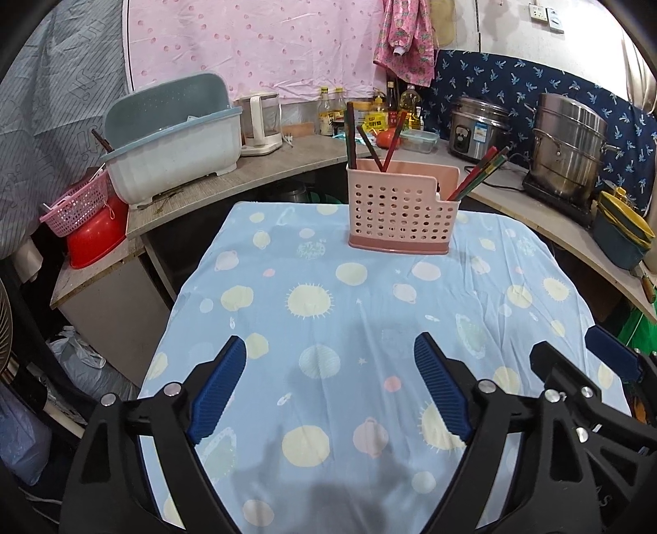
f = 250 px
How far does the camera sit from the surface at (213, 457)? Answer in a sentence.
The camera sees the surface at (213, 457) at a depth of 18 cm.

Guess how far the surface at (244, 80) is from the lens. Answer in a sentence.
From where the picture was taken, the surface at (244, 80) is about 71 cm away.

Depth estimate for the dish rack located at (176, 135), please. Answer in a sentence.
From the viewpoint of this photo, the dish rack located at (176, 135) is 48 cm away.

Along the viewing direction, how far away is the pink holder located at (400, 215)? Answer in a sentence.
From the lens, the pink holder located at (400, 215) is about 39 cm away.

